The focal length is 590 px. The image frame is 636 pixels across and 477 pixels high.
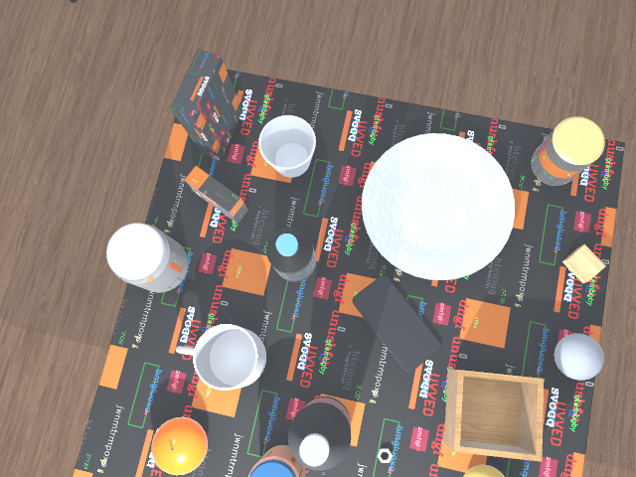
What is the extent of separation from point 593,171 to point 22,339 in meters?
1.670

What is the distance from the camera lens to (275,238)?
33.31 inches

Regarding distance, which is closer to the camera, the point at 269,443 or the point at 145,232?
the point at 145,232

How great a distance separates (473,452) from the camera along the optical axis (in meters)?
0.796

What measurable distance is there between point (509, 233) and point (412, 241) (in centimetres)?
14.8

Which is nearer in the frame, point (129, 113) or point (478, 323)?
point (478, 323)

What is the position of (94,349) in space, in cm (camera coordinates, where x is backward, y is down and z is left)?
(-181.7, 33.9, 68.2)

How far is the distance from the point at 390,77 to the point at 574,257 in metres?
1.204

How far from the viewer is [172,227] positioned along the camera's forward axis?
970 mm

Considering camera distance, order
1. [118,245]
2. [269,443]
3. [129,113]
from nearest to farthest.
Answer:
[118,245] < [269,443] < [129,113]

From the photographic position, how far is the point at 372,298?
922 mm

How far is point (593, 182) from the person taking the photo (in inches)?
37.44

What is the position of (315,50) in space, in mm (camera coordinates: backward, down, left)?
(-1989, -630, 8)

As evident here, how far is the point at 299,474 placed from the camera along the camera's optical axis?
0.780 metres

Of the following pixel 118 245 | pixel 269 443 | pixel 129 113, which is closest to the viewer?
pixel 118 245

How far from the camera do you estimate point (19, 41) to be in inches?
80.72

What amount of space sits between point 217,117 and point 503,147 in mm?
462

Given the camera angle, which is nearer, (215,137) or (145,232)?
(145,232)

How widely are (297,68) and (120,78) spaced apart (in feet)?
1.962

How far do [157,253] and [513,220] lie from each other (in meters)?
0.539

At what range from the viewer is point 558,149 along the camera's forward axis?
0.852m

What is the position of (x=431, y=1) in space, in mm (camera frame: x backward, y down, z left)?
(-2005, -800, -384)

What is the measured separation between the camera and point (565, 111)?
1.901 m
